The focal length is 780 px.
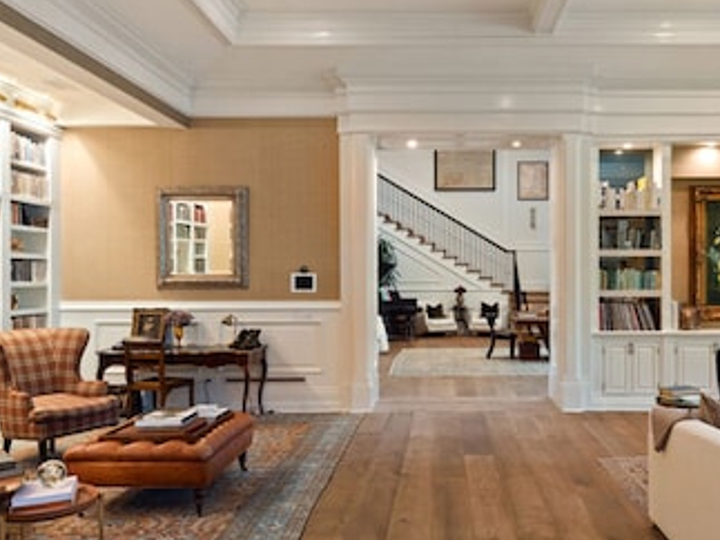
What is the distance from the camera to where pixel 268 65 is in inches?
292

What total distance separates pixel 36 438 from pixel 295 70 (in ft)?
12.8

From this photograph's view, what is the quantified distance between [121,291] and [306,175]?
2.25 meters

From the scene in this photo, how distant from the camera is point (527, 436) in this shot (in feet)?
20.8

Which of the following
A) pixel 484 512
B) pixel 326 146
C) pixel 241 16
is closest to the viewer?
pixel 484 512

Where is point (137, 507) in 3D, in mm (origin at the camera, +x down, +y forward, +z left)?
(1401, 4692, 1291)

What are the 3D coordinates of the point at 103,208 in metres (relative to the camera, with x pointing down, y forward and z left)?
(-0.61, 8.40, 2.57)

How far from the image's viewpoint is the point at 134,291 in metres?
8.32

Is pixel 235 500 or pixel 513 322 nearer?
pixel 235 500

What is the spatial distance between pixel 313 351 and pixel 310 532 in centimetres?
391

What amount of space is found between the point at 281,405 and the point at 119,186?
278 cm

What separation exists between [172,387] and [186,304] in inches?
45.4

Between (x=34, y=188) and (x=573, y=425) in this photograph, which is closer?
(x=573, y=425)

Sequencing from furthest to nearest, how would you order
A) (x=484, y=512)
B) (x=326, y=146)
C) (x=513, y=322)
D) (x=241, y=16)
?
(x=513, y=322), (x=326, y=146), (x=241, y=16), (x=484, y=512)

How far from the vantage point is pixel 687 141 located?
7.57 meters

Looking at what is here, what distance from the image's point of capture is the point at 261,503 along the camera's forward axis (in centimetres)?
467

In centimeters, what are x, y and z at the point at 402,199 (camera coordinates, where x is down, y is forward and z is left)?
(-149, 1679, -95)

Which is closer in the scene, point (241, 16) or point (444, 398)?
point (241, 16)

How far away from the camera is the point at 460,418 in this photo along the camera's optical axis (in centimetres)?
719

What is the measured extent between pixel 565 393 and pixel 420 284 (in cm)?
888

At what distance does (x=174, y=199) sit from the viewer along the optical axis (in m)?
8.28

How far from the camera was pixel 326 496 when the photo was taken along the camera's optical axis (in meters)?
4.79

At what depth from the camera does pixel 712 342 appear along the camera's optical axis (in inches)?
292
